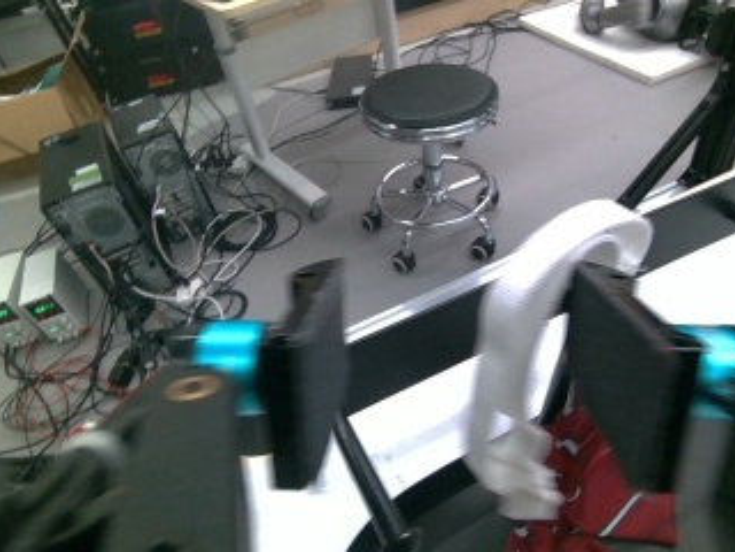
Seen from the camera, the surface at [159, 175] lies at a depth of 147 cm.
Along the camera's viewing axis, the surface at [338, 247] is 148 cm out.
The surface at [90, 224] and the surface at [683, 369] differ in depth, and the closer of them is the surface at [683, 369].
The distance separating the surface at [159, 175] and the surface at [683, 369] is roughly 156 cm.
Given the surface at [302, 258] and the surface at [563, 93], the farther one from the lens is the surface at [563, 93].
